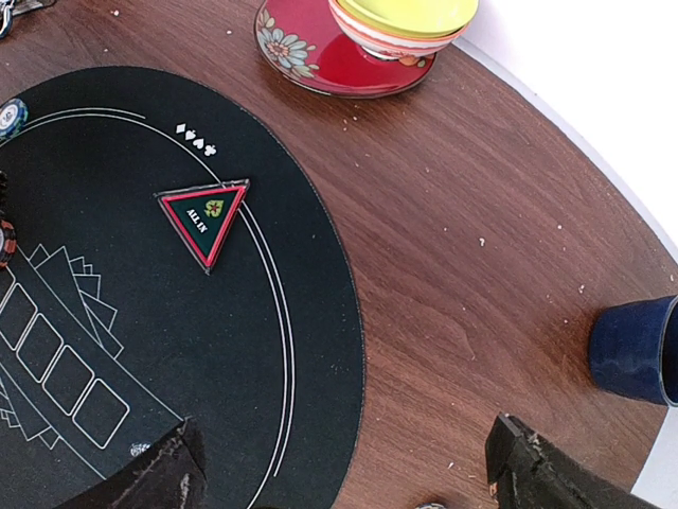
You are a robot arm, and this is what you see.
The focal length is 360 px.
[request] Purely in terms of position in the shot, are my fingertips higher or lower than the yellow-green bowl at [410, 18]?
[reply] The fingertips are lower in the shot.
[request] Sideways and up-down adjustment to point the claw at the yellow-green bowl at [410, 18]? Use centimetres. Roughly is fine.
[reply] You'd go 5 centimetres right and 15 centimetres up.
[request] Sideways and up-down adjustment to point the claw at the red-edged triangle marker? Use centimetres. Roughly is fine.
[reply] You'd go 10 centimetres left and 2 centimetres up.
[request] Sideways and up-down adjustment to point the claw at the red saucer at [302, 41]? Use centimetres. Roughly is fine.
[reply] You'd go 4 centimetres left and 14 centimetres up.
